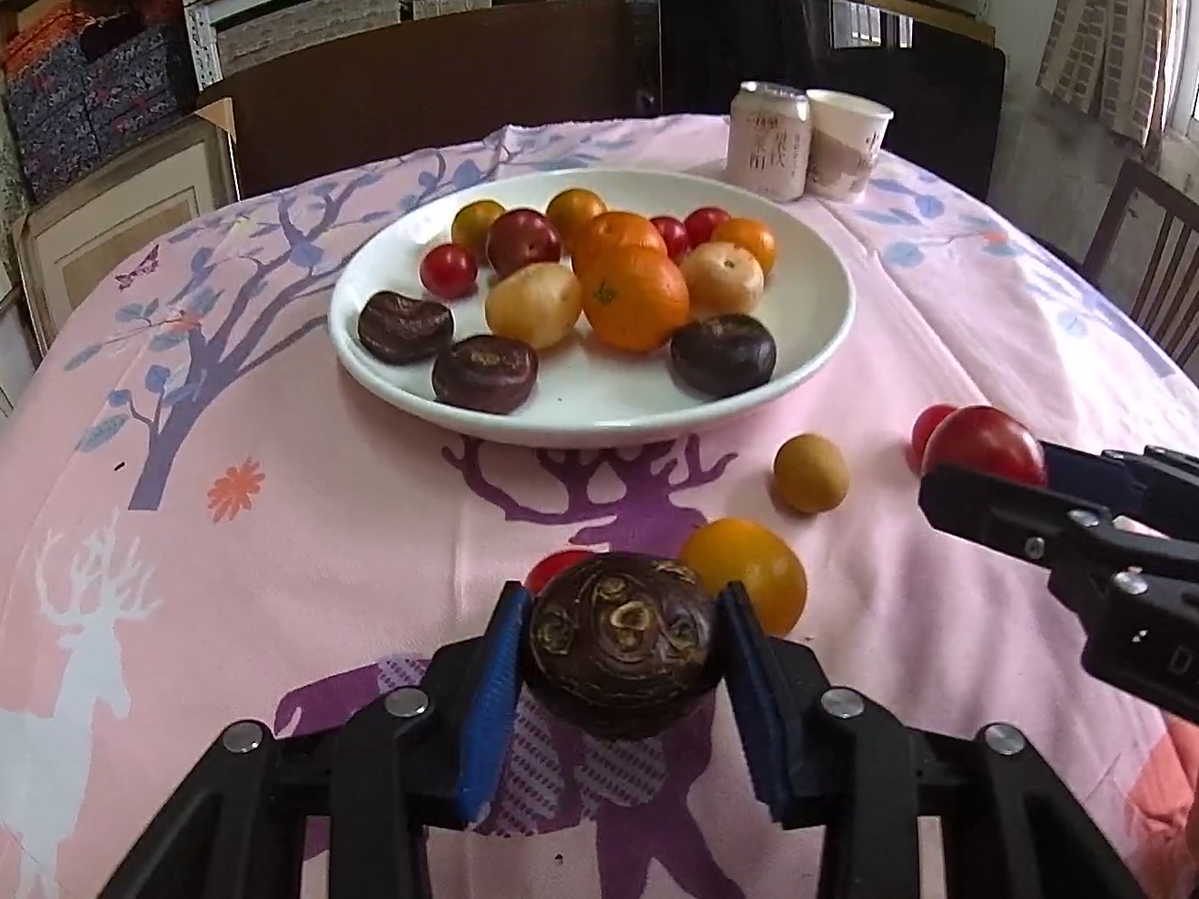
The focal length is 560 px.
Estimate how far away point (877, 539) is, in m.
0.19
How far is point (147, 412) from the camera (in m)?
0.23
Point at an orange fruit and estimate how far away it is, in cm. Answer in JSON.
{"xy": [728, 548], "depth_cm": 15.2}
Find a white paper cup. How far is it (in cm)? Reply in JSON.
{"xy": [849, 126], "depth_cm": 34.6}
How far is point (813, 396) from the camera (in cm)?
23.7
